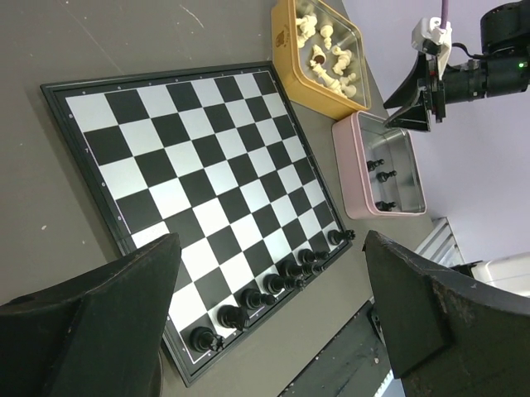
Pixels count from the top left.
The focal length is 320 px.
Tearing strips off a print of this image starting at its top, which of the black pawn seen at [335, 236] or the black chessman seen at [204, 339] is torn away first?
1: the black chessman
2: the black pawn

2

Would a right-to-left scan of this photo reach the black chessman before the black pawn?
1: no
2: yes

1

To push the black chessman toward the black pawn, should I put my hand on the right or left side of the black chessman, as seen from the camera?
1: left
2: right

1

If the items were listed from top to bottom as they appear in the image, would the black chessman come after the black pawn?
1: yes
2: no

1

